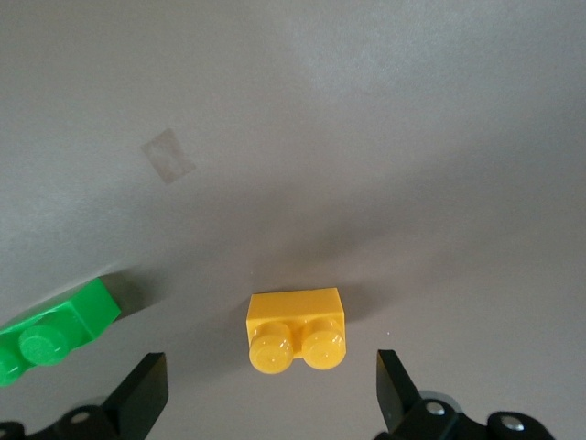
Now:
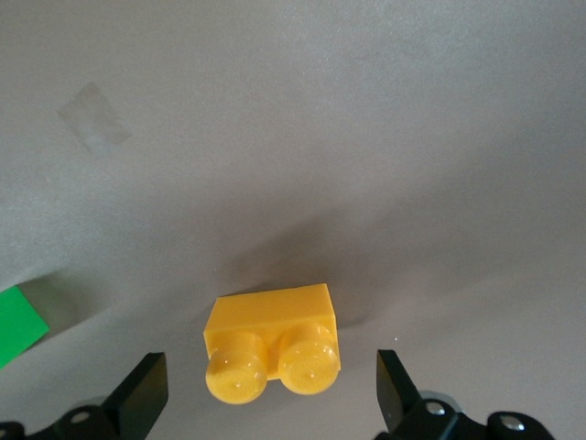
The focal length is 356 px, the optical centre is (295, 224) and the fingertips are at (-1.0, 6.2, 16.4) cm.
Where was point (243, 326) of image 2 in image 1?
[274, 318]
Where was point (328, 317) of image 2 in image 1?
[338, 314]
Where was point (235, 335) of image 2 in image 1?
[269, 323]
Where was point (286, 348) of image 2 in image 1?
[307, 335]
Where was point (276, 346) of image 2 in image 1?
[300, 333]
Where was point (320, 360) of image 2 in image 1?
[332, 345]
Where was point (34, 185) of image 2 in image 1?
[119, 202]
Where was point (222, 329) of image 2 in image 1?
[259, 319]
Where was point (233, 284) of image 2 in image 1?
[265, 284]
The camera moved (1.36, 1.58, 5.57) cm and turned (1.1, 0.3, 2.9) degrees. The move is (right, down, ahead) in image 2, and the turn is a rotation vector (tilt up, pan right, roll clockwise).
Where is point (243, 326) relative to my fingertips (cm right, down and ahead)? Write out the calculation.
Match in image 1: (274, 318)
Lens distortion: small
With the camera's turn undone = (274, 318) rotated by (-1.1, -0.3, -2.9) degrees = (277, 326)
Shift in x = 277 - 243 = 34 px
Pixels from centre = 277 - 295 = -18 px
Depth = (focal length * move right - pixels from centre * move ahead) / shift = (356 * 1.36 - (-18) * 5.57) / 34 = (484.16 - (-100.26)) / 34 = 584.42 / 34 = 17.2 cm
Right of the camera = (x - centre x) * depth / focal length = (243 - 295) * 17.2 / 356 = -2.5 cm
Down from the camera = (y - centre y) * depth / focal length = (326 - 224) * 17.2 / 356 = 4.9 cm
Offset = (right, down, depth) - fingertips = (-2.5, 4.9, 17.2) - (-1.0, 6.2, 16.4) = (-1.5, -1.3, 0.8) cm
Between the fingers? maybe
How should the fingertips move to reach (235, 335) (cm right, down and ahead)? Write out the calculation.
Match in image 1: (269, 323)
Lens distortion: small
With the camera's turn undone = (269, 323) rotated by (-1.1, -0.3, -2.9) degrees = (272, 332)
Shift in x = 272 - 235 = 37 px
Pixels from centre = 272 - 295 = -23 px
Depth = (focal length * move right - pixels from centre * move ahead) / shift = (356 * 1.36 - (-23) * 5.57) / 37 = (484.16 - (-128.11)) / 37 = 612.27 / 37 = 16.5 cm
Right of the camera = (x - centre x) * depth / focal length = (235 - 295) * 16.5 / 356 = -2.8 cm
Down from the camera = (y - centre y) * depth / focal length = (335 - 224) * 16.5 / 356 = 5.1 cm
Offset = (right, down, depth) - fingertips = (-2.8, 5.1, 16.5) - (-1.0, 6.2, 16.4) = (-1.8, -1.1, 0.1) cm
Between the fingers? maybe
